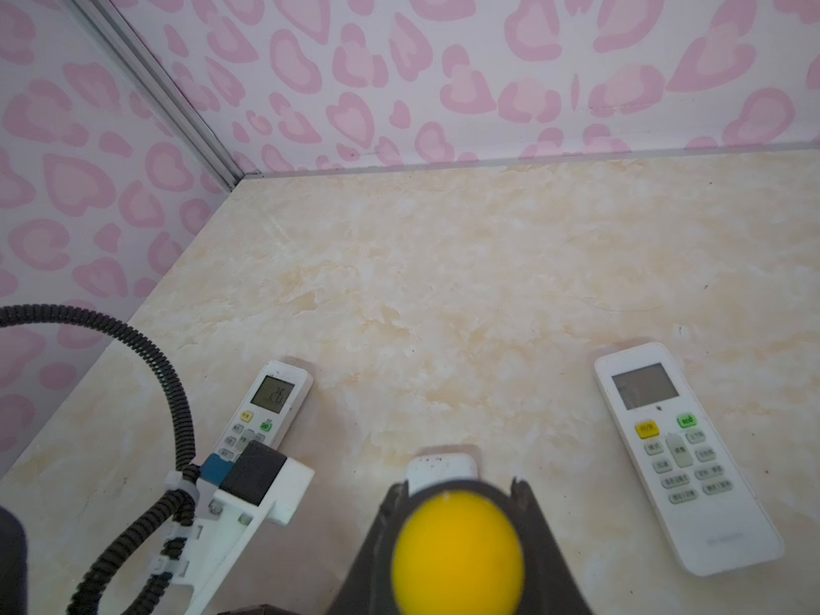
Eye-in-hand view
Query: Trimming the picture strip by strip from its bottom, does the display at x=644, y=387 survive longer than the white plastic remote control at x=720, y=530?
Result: Yes
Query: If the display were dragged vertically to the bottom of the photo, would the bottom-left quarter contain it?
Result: No
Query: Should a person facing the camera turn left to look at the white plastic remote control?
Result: Yes
